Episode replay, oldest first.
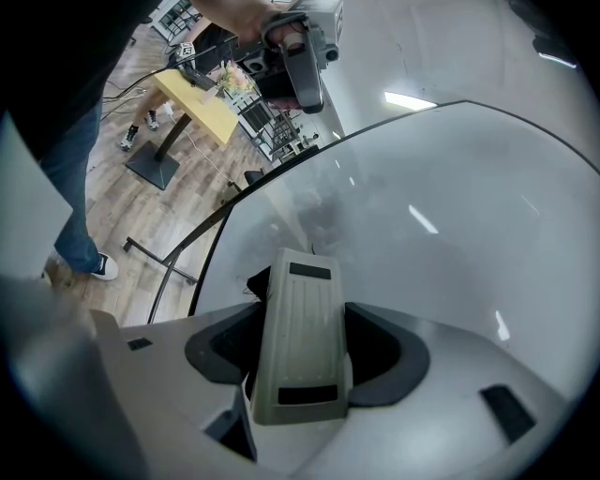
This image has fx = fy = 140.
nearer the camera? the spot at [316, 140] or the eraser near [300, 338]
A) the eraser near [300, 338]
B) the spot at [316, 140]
A)
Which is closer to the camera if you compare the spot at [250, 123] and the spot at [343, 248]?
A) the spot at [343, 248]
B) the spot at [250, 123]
A)
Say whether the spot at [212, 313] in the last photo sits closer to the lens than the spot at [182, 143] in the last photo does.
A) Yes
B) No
A)
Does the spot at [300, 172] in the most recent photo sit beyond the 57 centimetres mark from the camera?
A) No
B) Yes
A)
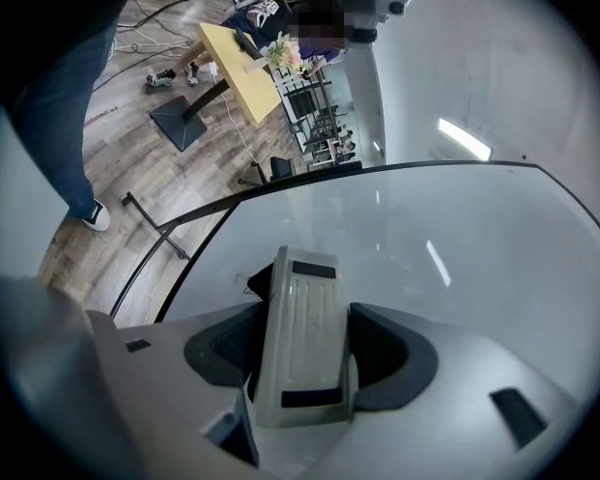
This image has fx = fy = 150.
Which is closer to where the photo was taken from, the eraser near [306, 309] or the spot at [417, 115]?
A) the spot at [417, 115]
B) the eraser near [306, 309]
B)
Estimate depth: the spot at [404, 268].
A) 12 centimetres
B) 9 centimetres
A)
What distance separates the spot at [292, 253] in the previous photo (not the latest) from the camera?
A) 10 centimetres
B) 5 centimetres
A)
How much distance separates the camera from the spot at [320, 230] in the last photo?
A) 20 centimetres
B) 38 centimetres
A)
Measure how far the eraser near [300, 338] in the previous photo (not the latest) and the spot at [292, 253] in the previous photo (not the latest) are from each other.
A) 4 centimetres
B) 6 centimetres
B)
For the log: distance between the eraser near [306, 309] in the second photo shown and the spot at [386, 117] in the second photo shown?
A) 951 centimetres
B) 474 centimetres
B)
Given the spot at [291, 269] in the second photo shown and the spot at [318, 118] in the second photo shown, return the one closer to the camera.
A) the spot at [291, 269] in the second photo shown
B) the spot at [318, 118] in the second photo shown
A)
